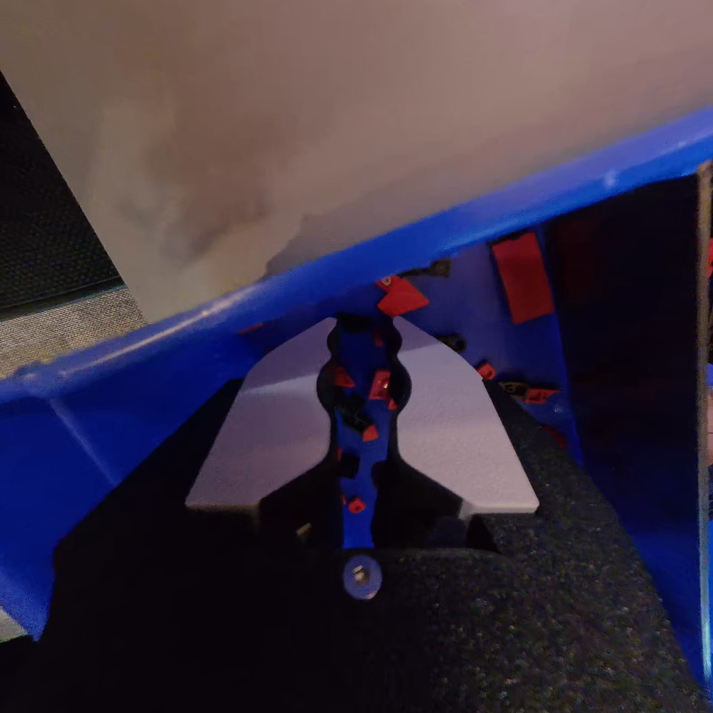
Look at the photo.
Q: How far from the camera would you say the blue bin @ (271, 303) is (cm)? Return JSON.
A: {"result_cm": 5.4}
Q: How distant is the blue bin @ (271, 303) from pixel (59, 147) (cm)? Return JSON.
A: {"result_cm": 14.0}
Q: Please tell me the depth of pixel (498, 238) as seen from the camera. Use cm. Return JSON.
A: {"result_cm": 12.7}
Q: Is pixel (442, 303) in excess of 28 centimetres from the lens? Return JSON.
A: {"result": false}
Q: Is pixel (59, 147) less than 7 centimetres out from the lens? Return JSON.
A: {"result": false}
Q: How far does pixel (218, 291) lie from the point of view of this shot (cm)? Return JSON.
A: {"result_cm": 14.7}
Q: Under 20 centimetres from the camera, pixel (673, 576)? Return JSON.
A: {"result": true}
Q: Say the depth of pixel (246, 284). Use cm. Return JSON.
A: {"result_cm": 14.5}
